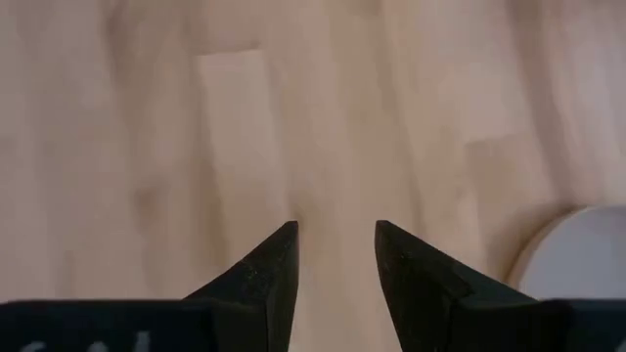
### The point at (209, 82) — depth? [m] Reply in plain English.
Estimated at 0.201 metres.

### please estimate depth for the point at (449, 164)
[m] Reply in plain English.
Somewhere near 0.233 metres.

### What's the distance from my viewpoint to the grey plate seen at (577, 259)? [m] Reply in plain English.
Looks like 0.250 metres.

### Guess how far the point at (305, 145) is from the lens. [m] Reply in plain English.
Approximately 0.212 metres.

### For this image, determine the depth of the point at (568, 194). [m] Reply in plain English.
0.254 metres from the camera.

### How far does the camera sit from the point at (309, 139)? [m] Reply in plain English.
Roughly 0.212 metres from the viewpoint.

